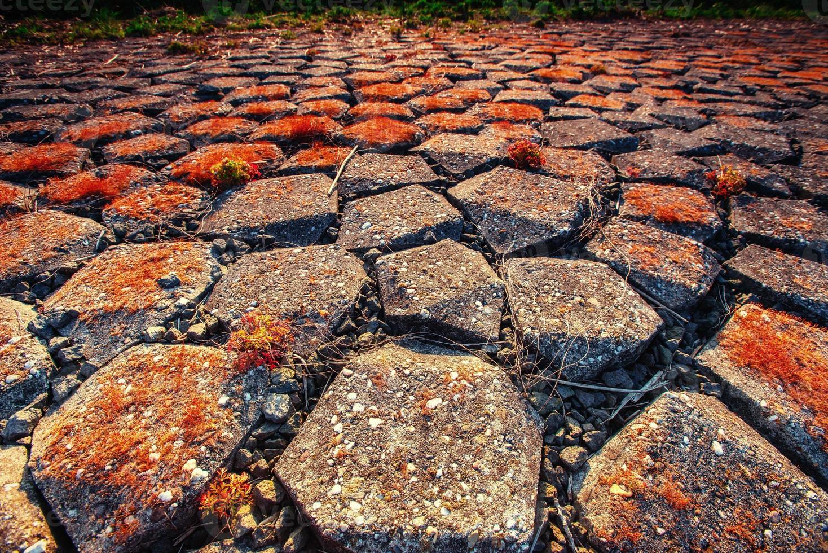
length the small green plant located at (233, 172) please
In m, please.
Somewhere around 0.114 meters.

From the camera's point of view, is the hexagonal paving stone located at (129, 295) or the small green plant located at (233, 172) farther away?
The small green plant, by depth.

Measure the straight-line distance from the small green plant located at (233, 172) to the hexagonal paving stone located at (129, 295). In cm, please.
Estimated: 39.7 centimeters.

